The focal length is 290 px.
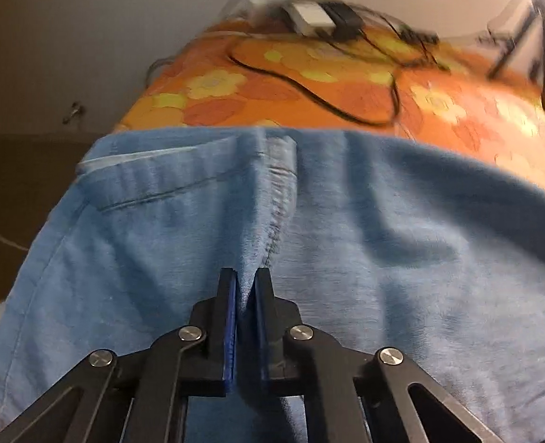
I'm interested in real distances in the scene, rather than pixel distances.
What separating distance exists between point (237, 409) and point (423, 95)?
1.030 ft

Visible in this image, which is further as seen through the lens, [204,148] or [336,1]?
[336,1]

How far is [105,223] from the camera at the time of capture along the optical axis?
0.163 meters

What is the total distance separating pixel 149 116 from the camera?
0.248 meters

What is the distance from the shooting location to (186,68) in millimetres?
304

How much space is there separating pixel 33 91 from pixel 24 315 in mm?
864

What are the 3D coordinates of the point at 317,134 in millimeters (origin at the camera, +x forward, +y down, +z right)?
(185, -57, 31)

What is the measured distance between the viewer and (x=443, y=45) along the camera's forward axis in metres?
0.383

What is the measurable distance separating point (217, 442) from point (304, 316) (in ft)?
0.229

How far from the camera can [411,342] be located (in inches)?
4.50

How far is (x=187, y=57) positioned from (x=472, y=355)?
1.356 feet

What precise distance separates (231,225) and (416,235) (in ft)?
0.335

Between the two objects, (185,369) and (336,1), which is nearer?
(185,369)

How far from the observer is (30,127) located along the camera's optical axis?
2.346 ft

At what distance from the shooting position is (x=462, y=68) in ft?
1.066

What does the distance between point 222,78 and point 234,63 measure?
38 millimetres

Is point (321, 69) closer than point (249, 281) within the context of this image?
No

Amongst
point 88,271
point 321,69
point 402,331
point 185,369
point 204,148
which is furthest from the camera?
point 321,69

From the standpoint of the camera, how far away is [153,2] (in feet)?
1.320

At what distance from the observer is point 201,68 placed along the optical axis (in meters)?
0.302

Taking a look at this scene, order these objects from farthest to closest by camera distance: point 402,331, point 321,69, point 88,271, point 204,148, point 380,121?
point 321,69 > point 380,121 > point 204,148 > point 88,271 > point 402,331

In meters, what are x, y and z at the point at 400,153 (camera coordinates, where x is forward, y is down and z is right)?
(0.172, -0.042, 0.084)

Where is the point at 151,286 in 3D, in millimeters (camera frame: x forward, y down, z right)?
(141, 35, -63)
